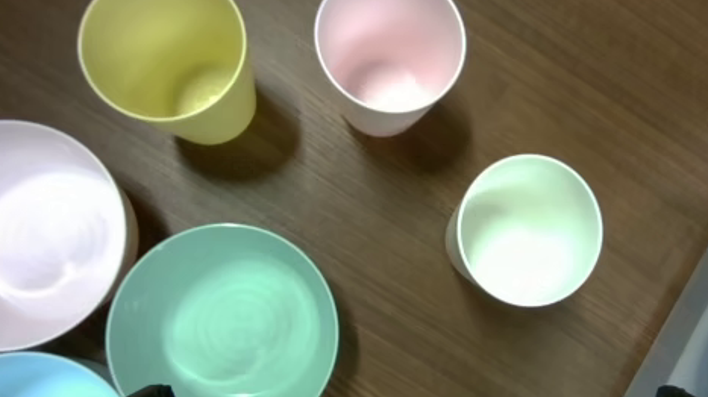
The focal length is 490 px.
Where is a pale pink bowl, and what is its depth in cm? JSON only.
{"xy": [14, 235], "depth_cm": 29.4}
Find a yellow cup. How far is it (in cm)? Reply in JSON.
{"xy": [166, 56], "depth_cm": 29.0}
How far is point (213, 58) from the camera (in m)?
0.308
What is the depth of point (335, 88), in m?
0.243
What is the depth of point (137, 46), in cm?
26.7
